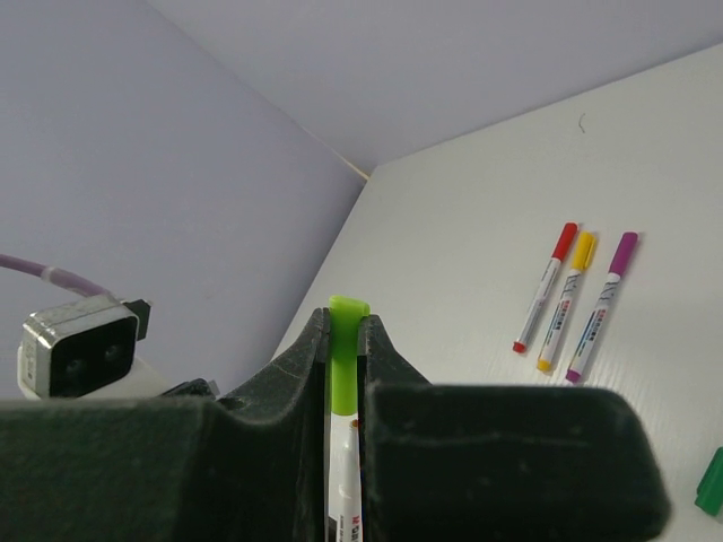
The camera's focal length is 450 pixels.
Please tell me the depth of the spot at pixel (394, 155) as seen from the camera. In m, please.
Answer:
I'd estimate 0.863 m.
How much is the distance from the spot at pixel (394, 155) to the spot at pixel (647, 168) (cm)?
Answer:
Somewhere around 51.2 cm.
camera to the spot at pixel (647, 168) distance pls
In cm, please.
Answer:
Around 41.6 cm.
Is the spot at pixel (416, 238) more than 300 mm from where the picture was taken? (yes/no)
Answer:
Yes
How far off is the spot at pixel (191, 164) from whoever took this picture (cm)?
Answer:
It's about 78.8 cm away.
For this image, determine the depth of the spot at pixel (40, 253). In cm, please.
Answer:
Roughly 66.5 cm from the viewpoint.
